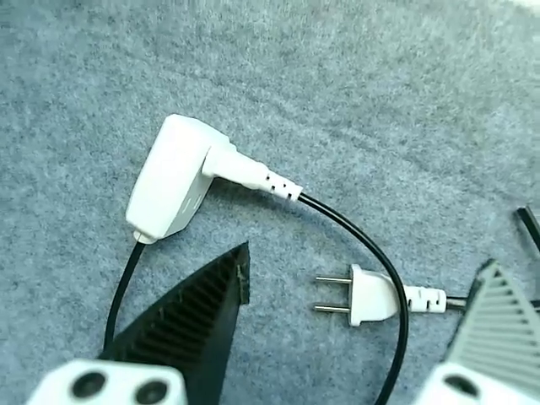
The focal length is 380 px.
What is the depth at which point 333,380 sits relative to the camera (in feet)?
0.572

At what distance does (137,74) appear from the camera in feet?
0.574

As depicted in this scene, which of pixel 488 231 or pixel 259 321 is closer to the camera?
pixel 488 231

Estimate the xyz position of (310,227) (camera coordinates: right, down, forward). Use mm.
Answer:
(18, 11, 169)

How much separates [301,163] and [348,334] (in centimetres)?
7.9

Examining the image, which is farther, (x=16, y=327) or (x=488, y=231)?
(x=16, y=327)

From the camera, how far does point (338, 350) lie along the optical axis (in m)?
0.173

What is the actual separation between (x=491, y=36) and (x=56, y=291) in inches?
9.00

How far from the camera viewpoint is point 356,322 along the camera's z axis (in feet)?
0.516

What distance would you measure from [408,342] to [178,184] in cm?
11.9

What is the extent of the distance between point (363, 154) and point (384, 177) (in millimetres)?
13

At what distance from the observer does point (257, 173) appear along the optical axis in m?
0.149

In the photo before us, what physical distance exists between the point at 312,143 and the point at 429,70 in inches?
2.15

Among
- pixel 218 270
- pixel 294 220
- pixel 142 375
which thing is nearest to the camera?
pixel 142 375

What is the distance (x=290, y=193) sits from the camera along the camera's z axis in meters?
0.149

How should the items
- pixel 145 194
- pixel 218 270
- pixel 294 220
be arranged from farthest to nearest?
1. pixel 294 220
2. pixel 145 194
3. pixel 218 270

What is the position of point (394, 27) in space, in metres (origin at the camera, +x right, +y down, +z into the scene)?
(0.050, -0.071, 0.155)

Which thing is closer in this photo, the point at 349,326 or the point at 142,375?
the point at 142,375

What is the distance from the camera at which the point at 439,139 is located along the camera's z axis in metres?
0.157

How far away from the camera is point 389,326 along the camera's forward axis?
167 mm

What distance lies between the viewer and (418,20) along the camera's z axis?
0.154 m

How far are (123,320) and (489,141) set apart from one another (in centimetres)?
18.4

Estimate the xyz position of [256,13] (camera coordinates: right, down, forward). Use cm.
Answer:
(-0.6, -8.1, 16.4)
